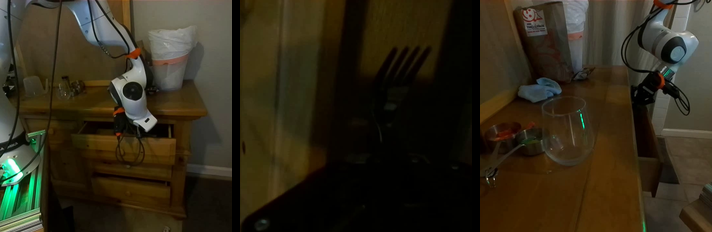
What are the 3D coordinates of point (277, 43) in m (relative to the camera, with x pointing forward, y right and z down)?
(0.118, -0.038, -0.036)

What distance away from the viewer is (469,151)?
196mm

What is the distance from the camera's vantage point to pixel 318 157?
11.8cm

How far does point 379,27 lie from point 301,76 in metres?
0.20

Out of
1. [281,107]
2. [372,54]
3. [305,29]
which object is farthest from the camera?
[372,54]

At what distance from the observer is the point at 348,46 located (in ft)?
0.91

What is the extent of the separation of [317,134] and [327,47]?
0.04 m

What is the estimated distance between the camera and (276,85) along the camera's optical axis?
0.410ft

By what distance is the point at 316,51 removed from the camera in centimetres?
10.1

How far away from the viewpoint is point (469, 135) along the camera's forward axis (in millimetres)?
197

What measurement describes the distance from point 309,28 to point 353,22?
0.18 meters

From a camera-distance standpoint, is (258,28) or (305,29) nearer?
(305,29)

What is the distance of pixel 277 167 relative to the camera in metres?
0.14

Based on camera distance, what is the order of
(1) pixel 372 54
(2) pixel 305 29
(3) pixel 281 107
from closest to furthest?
1. (2) pixel 305 29
2. (3) pixel 281 107
3. (1) pixel 372 54

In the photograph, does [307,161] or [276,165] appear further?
[276,165]

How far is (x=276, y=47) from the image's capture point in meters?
0.12

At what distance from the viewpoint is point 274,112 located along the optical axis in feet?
0.43

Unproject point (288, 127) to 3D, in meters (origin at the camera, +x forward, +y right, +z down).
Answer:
(0.123, -0.035, 0.006)

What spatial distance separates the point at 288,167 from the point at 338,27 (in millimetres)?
76

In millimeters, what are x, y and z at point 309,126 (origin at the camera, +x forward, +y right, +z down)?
(112, -22, 5)

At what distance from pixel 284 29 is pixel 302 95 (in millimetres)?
32

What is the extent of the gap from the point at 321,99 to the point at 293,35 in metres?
0.03

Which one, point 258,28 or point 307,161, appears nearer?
point 307,161
